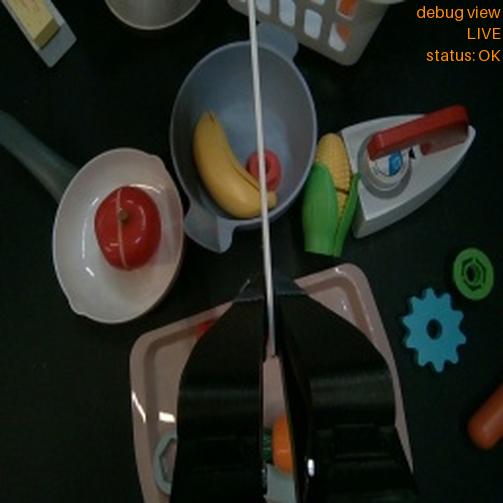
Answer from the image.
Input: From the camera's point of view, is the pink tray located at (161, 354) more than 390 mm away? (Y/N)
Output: N
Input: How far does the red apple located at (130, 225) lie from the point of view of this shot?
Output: around 260 mm
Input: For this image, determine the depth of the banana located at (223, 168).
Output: around 277 mm
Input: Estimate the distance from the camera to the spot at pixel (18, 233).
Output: around 312 mm
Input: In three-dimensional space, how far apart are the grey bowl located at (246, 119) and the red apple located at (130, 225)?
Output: around 138 mm
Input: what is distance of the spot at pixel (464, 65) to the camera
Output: around 320 mm
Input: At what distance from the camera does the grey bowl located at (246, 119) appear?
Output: around 312 mm
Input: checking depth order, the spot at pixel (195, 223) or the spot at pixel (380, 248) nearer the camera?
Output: the spot at pixel (195, 223)
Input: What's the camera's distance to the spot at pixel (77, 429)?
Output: around 277 mm
